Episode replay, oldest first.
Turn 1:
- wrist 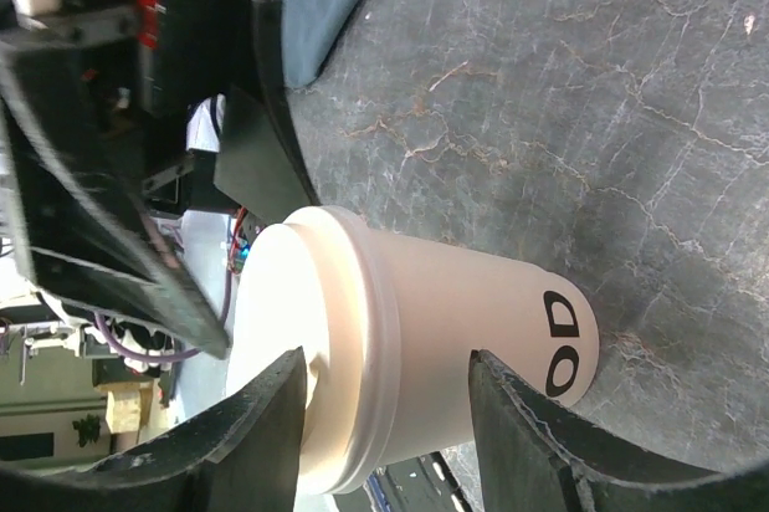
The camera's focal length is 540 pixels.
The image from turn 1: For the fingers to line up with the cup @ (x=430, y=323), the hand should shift 1 cm to the right.
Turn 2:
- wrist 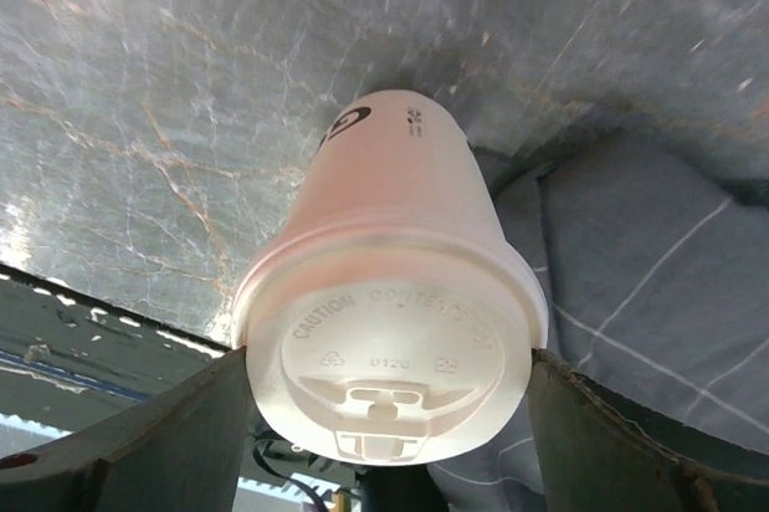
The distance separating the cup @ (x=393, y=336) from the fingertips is 2 cm.
